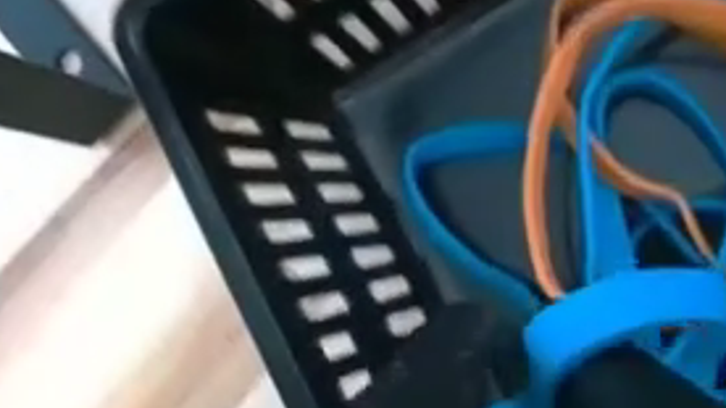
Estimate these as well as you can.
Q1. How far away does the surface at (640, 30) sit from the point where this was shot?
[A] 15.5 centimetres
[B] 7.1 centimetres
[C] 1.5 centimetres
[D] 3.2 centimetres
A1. [A]

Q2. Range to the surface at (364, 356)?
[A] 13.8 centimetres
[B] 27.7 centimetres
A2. [A]

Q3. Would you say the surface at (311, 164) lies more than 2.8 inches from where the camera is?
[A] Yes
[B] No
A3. [A]

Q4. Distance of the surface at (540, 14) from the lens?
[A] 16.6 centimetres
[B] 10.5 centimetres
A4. [A]

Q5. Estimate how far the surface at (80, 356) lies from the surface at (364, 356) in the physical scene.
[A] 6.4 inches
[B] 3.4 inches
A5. [B]

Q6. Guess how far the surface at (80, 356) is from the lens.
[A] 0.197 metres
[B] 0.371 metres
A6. [A]

